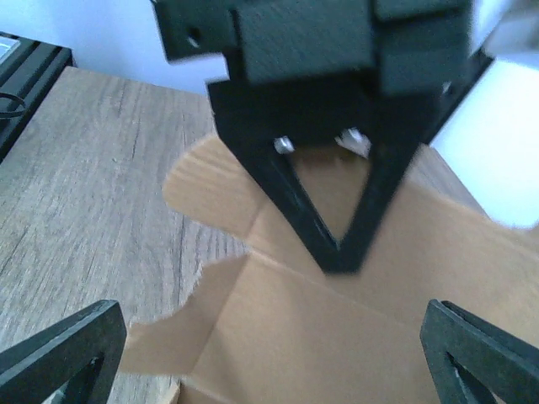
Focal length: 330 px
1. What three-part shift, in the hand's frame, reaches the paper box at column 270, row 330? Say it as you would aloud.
left: zero centimetres / down: five centimetres / forward: five centimetres
